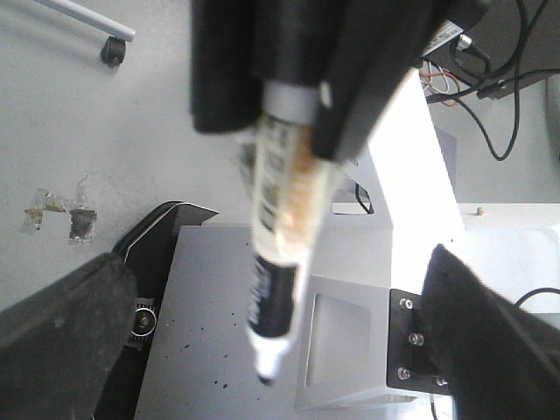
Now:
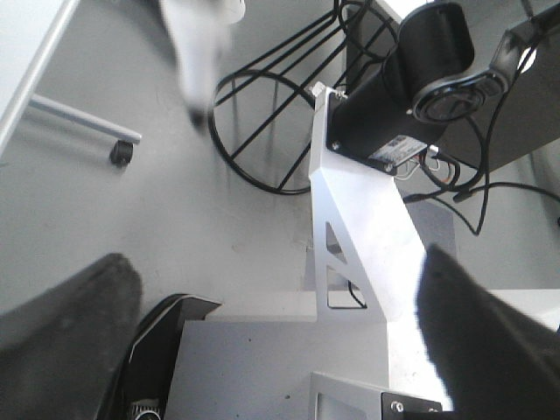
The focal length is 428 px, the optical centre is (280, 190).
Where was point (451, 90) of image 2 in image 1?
moved
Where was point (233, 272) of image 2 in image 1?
[230, 184]
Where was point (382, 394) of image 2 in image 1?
[391, 291]
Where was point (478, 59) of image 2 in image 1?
out of view
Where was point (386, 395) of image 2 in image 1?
[394, 292]
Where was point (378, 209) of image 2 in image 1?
[397, 106]
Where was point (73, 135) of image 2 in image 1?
[60, 27]
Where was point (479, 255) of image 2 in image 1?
[477, 183]
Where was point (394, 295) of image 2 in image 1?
[403, 200]
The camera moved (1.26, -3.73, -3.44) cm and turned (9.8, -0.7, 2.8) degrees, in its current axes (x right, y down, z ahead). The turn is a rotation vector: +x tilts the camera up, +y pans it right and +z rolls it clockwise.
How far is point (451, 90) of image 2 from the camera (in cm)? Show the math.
Match in image 1: it moved, so can't triangulate
Depth by eye ≈ 35.3 cm
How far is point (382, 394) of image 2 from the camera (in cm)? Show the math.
Match in image 1: (391, 291)
Lens distortion: small
Corrected for the turn = (391, 291) rotated by (-9.8, 0.7, -2.8) degrees = (410, 367)
Disparity in x = 410 - 382 = 28 px
Pixels from centre = 410 - 280 = 130 px
Depth = (focal length × move right - pixels from centre × move ahead) / disparity = (428 × 1.26 - 130 × (-3.44)) / 28 = (539.28 - (-447.2)) / 28 = 986.48 / 28 = 35.2 cm
